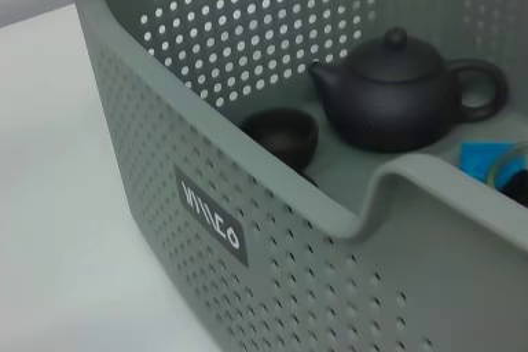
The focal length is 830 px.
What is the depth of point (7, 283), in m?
0.48
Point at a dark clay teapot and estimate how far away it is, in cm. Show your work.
Location: (406, 90)
Endpoints: (331, 123), (469, 60)
Size in pixels = √((469 − 331)² + (123 − 60)²) = 152 px
Real size ≈ 9.1 cm
Depth = focal length × real size ÷ size in pixels = 830 × 9.1 ÷ 152 = 49.7 cm
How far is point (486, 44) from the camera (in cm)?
51.9
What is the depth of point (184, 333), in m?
0.43
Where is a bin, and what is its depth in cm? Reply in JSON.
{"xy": [179, 131], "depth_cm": 32.6}
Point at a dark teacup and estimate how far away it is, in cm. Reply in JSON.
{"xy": [282, 136], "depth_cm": 51.3}
